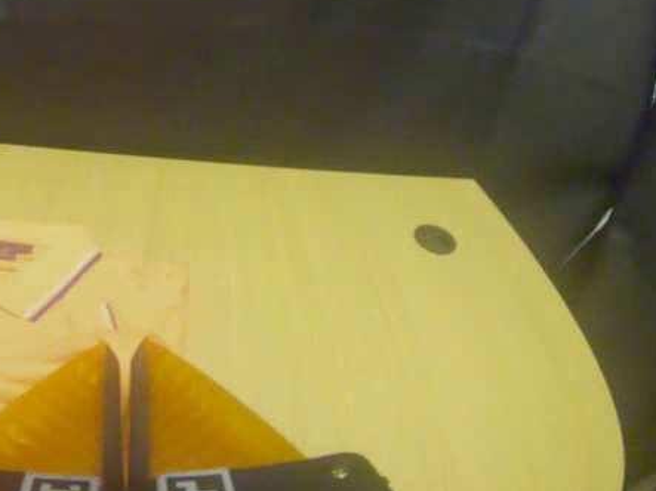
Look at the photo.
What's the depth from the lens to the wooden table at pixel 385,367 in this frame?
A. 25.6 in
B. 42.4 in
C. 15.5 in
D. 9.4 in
C.
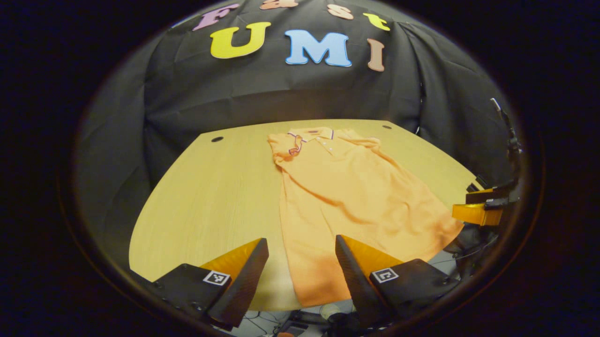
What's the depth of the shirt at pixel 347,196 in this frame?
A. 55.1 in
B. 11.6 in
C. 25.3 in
B.
